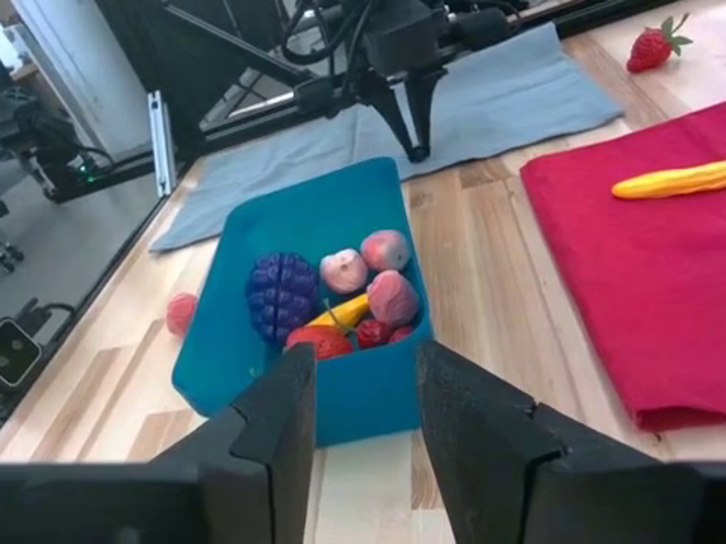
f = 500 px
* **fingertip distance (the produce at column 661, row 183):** 28.2 cm
